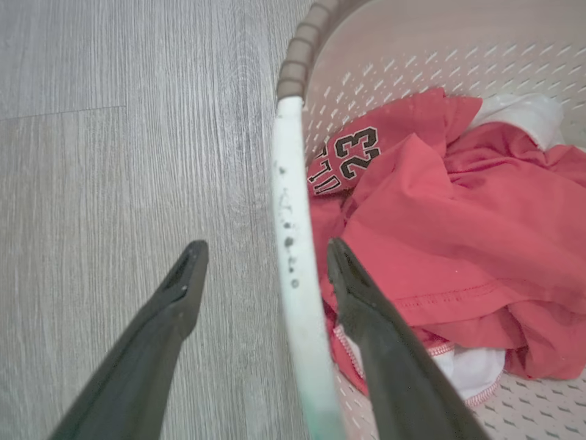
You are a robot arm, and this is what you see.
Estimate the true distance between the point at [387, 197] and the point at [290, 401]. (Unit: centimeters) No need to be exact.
18
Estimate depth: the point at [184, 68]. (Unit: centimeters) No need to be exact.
26
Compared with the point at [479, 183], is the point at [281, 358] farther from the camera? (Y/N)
Y
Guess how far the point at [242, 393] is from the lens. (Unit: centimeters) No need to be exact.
23
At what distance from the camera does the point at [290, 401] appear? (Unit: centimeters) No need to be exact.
24
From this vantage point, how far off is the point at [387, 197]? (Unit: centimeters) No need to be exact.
19
